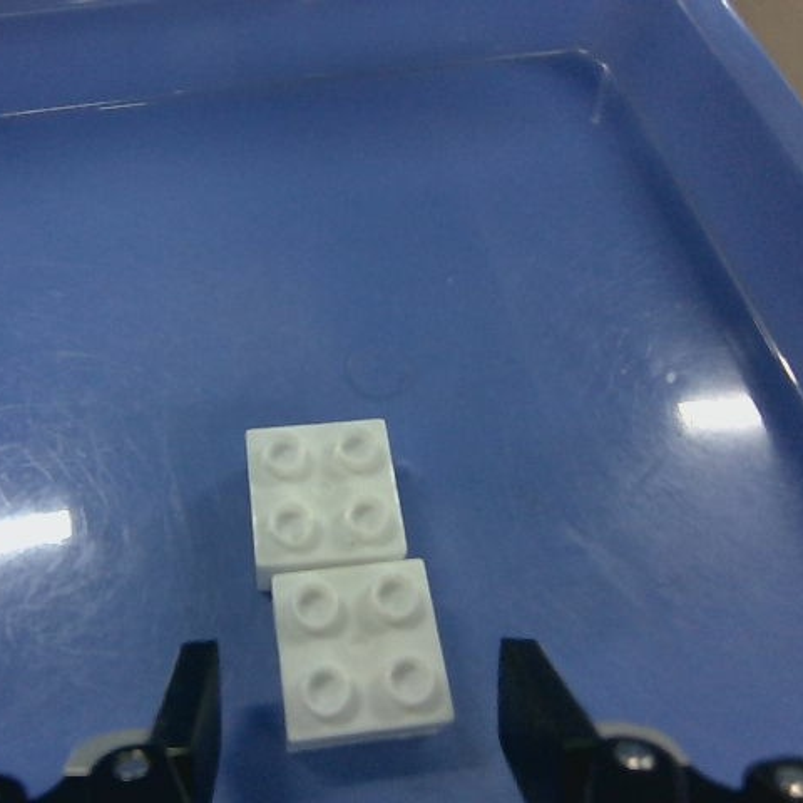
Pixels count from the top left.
gripper-frame in-plane end effector move to the tray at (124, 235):
6.4 centimeters left, 9.8 centimeters up
wrist-cam end effector alignment to the block at (362, 670):
0.0 centimeters right, 0.5 centimeters up
the tray approach-axis distance ahead of gripper:
8.0 centimeters
